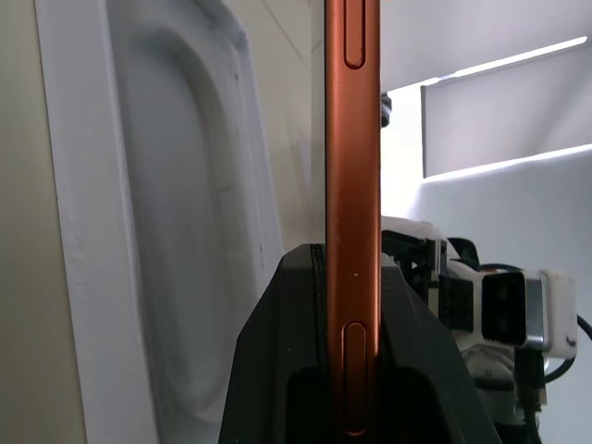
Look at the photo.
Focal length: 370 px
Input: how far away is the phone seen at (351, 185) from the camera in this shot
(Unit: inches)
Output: approximately 2.4 inches
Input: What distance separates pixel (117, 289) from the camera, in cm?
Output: approximately 9.5 centimetres
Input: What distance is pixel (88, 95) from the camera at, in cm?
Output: approximately 9.7 centimetres
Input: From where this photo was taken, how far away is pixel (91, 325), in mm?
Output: approximately 92 millimetres
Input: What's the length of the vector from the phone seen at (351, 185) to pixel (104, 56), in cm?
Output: approximately 8.4 centimetres
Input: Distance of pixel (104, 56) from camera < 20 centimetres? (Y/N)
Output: Y
